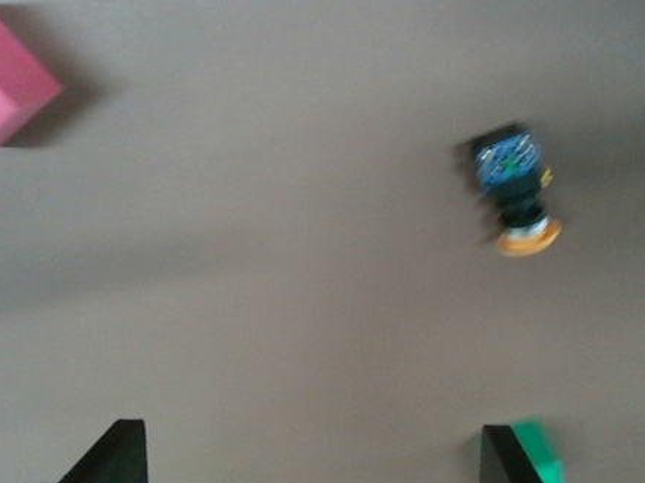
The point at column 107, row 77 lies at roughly 0.34 m from the camera.
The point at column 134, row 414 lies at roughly 0.45 m from the camera.
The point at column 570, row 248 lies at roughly 0.39 m from the camera.
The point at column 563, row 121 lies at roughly 0.35 m from the camera.
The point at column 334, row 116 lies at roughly 0.35 m from the camera.
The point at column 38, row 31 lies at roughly 0.33 m from the camera.
